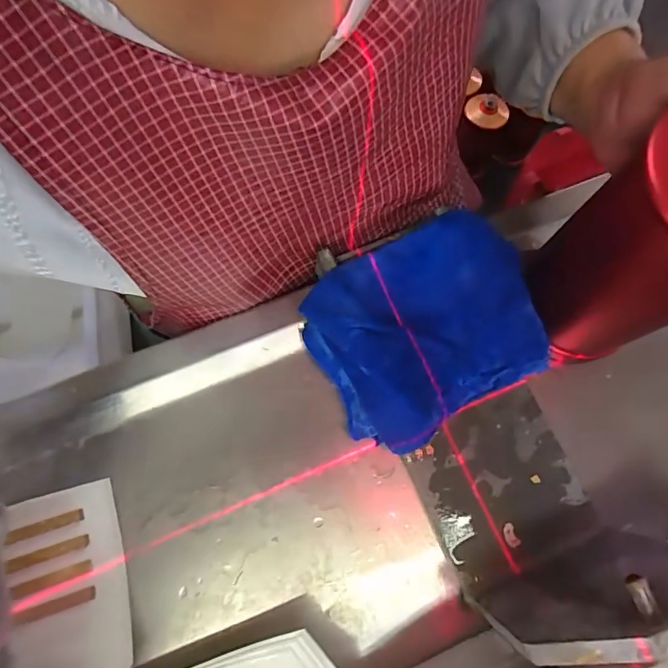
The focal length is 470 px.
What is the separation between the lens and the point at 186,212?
23.8 cm

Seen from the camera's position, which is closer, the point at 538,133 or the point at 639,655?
the point at 639,655

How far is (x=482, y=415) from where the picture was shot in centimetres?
32.3

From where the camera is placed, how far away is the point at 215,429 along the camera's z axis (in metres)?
0.33

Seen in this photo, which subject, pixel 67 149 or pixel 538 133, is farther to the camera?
pixel 538 133

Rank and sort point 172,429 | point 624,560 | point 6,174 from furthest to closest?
point 172,429, point 624,560, point 6,174

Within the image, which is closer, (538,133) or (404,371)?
(404,371)

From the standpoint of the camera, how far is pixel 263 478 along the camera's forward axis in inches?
12.59

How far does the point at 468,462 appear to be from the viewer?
0.32m

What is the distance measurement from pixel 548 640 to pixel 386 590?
0.11m

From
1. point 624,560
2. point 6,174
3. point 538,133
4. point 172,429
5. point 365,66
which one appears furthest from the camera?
point 538,133

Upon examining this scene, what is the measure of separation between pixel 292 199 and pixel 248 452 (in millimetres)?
173

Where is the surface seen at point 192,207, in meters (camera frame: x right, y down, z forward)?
(-0.071, -0.063, 0.237)

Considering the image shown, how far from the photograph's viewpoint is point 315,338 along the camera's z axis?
32.7 cm

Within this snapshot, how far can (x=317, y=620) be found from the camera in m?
0.30

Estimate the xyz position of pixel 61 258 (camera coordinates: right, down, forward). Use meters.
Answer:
(-0.128, -0.036, 0.222)

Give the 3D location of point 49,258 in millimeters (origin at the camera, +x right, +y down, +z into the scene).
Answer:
(-131, -35, 217)

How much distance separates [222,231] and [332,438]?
0.16m

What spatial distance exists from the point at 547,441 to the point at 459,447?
60mm

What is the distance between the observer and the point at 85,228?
22.2 cm

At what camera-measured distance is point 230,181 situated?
0.24 meters

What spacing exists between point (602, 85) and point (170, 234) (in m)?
0.27

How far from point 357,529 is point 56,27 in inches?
11.75
